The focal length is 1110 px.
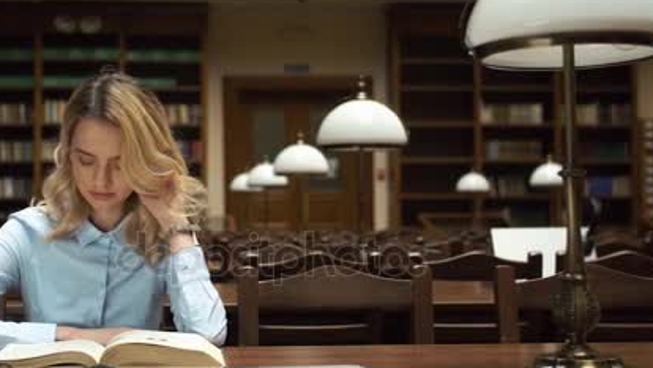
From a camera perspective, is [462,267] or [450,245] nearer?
[462,267]

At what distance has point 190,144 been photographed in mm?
11702

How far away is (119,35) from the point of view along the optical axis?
1154 centimetres

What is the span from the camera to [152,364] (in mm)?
1730

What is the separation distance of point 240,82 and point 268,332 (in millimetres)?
9533

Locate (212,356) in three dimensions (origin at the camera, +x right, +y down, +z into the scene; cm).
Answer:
(-18, 27, 172)

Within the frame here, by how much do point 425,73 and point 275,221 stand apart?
233 cm

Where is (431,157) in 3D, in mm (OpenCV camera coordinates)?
(1140, -293, 12193)

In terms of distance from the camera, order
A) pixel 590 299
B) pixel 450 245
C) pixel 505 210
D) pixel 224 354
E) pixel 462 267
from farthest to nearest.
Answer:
pixel 505 210 > pixel 450 245 > pixel 462 267 > pixel 224 354 > pixel 590 299

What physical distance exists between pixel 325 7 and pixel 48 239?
1003 cm

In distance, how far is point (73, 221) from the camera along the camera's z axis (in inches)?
87.4

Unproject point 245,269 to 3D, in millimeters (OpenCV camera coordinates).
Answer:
(-174, 182, 2384)

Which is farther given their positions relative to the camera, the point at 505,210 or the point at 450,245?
the point at 505,210

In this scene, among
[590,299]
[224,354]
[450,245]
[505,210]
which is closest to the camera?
[590,299]

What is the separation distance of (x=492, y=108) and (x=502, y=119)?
0.51 feet

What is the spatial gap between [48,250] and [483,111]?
1004 centimetres

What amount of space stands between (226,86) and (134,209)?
9940 millimetres

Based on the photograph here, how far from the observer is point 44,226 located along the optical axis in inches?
88.0

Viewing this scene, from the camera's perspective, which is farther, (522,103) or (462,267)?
(522,103)

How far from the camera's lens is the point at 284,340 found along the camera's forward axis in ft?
9.23

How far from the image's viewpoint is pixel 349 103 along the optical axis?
4.92 meters

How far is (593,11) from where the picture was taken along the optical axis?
1507 mm

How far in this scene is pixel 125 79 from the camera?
7.35ft
